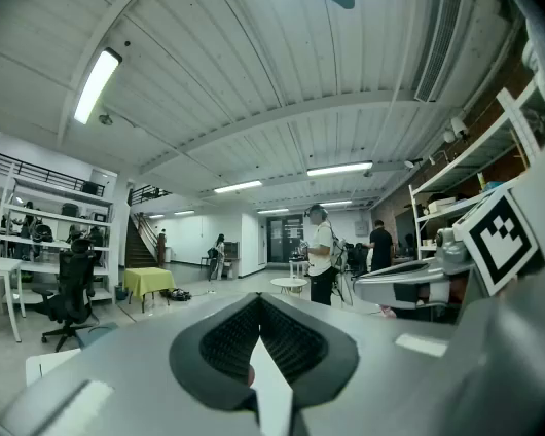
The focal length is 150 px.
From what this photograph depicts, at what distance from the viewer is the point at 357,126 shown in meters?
2.132

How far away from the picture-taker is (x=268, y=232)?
6.289m

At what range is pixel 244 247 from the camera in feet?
17.639

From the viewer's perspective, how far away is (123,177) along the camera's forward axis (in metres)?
2.459

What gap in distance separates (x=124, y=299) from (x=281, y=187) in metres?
4.735

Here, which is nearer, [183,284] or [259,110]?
[259,110]

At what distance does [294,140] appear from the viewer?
2.464 meters

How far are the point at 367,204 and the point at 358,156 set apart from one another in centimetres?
313.2

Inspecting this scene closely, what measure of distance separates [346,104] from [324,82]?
0.348 m

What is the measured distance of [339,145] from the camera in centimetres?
262.4

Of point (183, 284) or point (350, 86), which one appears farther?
point (183, 284)

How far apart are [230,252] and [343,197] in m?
4.397

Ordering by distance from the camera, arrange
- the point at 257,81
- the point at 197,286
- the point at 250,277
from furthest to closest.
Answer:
the point at 250,277 > the point at 197,286 > the point at 257,81

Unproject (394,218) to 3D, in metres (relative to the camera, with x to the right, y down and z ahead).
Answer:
(3.693, 0.007, 4.104)

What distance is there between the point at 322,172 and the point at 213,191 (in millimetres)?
3314

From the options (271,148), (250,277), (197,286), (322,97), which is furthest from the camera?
(250,277)

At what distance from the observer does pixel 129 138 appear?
6.117 ft

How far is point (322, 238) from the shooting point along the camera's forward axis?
177.9 centimetres

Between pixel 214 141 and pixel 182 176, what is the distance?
6.437 feet

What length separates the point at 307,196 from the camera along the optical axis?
5.562 m

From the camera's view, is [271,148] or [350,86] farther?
[271,148]

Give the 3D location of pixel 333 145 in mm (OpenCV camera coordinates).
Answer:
(1139, -1331, 2643)

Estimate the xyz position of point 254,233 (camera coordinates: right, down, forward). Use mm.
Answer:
(-713, 636, 6105)
